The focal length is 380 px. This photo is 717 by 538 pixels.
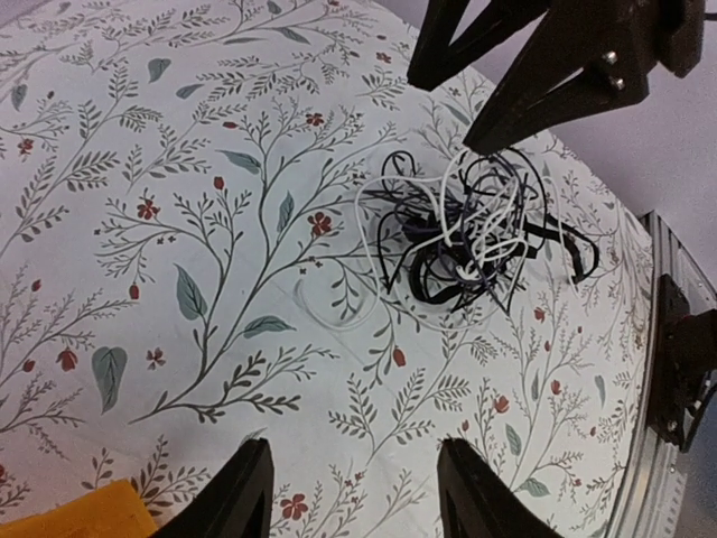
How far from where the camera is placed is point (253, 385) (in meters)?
0.184

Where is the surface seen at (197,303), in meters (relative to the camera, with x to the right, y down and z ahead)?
(-0.084, 0.021, 0.191)

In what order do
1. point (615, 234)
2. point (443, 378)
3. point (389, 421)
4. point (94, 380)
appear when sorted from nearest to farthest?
point (94, 380)
point (389, 421)
point (443, 378)
point (615, 234)

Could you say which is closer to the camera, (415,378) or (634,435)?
(415,378)

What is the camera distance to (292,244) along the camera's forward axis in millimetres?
223

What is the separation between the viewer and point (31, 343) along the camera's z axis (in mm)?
148

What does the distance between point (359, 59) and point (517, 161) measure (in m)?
0.179

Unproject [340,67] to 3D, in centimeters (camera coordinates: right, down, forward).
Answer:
(-1.3, -17.2, 30.7)

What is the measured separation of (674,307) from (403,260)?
36.3 cm

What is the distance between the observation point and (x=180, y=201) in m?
0.210

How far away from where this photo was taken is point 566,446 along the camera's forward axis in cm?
22.8

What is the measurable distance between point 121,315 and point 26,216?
94mm

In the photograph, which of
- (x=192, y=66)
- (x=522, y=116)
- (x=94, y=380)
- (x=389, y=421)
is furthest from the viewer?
(x=192, y=66)

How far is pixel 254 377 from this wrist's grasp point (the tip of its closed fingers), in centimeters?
10.6

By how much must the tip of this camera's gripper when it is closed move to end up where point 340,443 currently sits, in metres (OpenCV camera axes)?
(-0.008, 0.042, 0.091)

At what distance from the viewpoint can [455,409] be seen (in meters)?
0.214

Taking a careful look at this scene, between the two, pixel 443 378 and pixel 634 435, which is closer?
pixel 443 378

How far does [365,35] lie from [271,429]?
36.4 cm

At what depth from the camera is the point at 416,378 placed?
0.704ft

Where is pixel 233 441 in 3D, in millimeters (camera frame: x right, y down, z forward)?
(-60, 88, 168)

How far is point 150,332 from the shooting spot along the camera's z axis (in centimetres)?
17.6

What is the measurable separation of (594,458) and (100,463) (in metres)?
0.329

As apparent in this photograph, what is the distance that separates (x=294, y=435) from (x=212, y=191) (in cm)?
14.9

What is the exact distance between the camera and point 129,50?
243 millimetres

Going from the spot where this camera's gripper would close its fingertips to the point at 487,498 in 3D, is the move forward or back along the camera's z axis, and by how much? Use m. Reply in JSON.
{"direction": "back", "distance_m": 0.029}

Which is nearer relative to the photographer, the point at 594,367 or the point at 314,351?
the point at 314,351

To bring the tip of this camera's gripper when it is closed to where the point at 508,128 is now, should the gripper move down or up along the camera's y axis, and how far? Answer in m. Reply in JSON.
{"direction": "up", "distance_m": 0.102}
